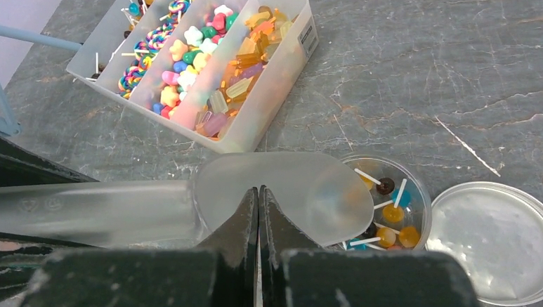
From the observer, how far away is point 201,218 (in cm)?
13.5

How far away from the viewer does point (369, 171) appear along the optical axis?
269mm

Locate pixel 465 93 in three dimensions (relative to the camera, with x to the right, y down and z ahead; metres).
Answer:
(0.170, -0.053, 0.271)

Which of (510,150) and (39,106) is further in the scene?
(39,106)

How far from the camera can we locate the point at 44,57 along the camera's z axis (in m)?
0.54

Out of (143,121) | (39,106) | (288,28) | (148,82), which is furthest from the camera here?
(39,106)

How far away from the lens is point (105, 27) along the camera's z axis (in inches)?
16.50

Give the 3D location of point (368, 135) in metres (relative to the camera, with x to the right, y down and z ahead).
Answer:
(0.090, -0.017, 0.285)

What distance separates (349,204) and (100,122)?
38.1 centimetres

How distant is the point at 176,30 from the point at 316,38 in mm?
161

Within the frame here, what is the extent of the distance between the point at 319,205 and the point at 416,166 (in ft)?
0.44

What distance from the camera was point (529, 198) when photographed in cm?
22.0

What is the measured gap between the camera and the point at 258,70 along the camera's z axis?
32.0cm

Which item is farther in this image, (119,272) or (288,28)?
(288,28)

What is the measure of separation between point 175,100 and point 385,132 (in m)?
0.23

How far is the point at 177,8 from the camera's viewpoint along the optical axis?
0.39 meters

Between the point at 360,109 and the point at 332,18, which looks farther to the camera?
the point at 332,18

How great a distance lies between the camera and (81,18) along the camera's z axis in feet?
1.80

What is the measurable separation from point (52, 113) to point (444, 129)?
1.754 feet

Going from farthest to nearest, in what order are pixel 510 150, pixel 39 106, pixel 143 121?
pixel 39 106 → pixel 143 121 → pixel 510 150

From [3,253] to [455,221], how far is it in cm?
26.7

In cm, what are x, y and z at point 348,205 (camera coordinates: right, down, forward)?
(4.5, 3.0, 17.7)

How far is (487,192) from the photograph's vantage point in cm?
23.5
